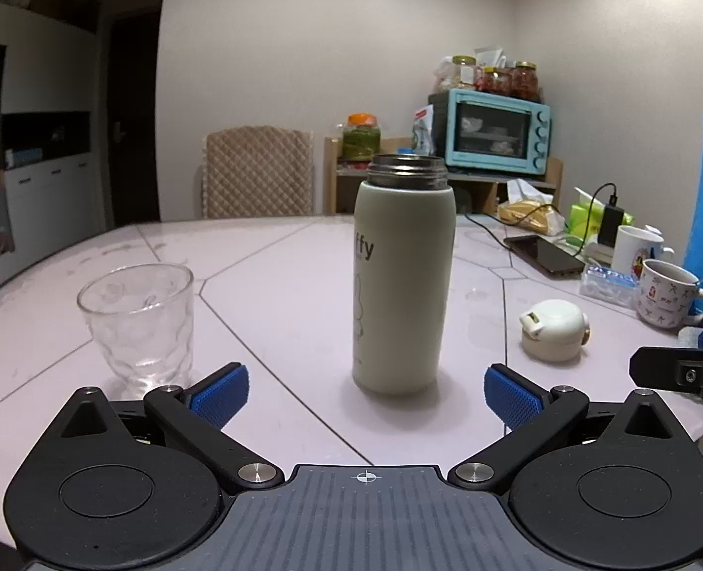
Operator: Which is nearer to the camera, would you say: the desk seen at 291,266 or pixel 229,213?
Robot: the desk seen at 291,266
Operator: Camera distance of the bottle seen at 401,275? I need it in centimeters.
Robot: 22.8 centimeters
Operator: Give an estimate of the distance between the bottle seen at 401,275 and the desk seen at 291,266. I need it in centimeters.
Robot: 30.5 centimeters
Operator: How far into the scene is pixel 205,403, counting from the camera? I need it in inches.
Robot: 4.1 inches
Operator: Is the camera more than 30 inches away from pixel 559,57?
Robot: yes
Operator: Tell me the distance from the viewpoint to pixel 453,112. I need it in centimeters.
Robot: 119.2 centimeters
